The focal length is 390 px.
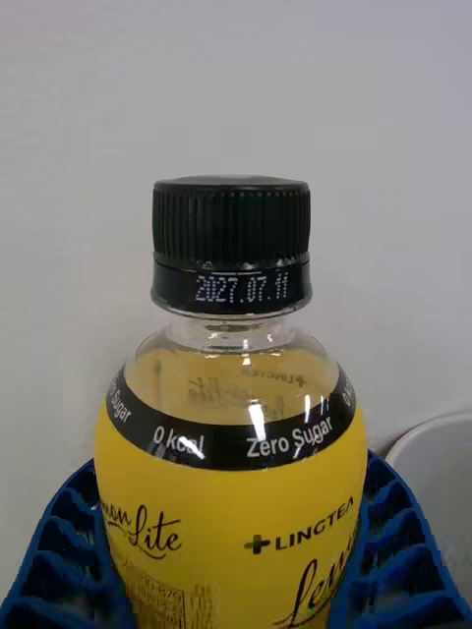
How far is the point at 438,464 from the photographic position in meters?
0.300

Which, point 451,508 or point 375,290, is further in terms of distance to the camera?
point 451,508

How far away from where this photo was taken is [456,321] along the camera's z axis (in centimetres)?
25.7

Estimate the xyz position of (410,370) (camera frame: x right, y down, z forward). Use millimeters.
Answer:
(117, 36, 256)

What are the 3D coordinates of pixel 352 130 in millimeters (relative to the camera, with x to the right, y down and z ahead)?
(59, -94, 193)

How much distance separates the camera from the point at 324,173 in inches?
7.57

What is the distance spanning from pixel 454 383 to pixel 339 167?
0.624 ft

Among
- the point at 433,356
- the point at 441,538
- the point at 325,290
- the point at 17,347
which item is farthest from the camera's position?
the point at 441,538

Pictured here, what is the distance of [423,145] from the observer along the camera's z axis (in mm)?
209

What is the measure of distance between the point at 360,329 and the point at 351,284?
0.095 ft

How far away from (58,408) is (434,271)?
0.221m

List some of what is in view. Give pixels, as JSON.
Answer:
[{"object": "bottle", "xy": [231, 463]}]

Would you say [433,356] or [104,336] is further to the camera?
[433,356]

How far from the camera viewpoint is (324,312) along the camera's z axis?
0.704 feet

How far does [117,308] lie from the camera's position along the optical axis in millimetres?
168

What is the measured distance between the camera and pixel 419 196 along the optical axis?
217 millimetres

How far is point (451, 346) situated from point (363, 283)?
99 millimetres

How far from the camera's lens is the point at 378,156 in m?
0.200
